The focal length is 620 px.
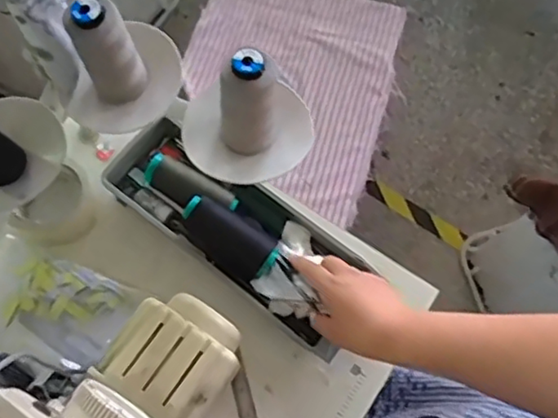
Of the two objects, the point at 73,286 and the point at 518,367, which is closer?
the point at 518,367

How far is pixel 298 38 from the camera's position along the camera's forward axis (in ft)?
4.085

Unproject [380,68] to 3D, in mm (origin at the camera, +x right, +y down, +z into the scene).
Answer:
(201, -280, 1219)

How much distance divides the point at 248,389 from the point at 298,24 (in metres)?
0.815

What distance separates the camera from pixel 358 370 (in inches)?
27.33

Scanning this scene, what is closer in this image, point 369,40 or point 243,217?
point 243,217

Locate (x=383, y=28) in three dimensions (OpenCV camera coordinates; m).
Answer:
(0.210, -0.365, 1.240)

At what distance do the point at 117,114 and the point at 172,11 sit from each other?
1.232 m

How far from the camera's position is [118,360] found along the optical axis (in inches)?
22.54

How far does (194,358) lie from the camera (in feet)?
1.865

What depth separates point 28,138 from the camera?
64.0cm

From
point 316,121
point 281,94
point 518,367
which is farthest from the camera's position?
point 316,121

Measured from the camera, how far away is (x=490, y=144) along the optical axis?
5.085 feet

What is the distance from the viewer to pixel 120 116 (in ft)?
1.912

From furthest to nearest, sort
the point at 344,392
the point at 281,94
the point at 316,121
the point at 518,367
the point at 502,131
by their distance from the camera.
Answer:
the point at 502,131, the point at 316,121, the point at 344,392, the point at 281,94, the point at 518,367

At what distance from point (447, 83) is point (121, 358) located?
1339 mm

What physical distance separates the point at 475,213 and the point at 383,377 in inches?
38.83

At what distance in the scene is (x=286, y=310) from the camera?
68.9cm

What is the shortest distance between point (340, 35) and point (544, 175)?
70.3 cm

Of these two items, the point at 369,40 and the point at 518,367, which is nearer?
the point at 518,367

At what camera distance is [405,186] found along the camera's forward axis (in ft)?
5.260

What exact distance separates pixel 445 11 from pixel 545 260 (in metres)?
0.754

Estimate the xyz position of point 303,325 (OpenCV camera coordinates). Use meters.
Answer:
(0.028, 0.130, 0.687)
